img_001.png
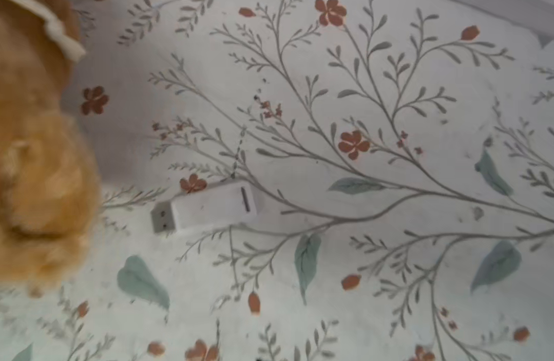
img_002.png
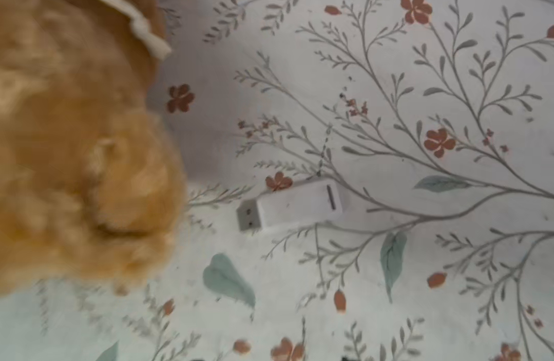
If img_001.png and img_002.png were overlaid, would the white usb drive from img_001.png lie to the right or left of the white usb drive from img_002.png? left
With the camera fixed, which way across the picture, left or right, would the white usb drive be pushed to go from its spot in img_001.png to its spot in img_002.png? right
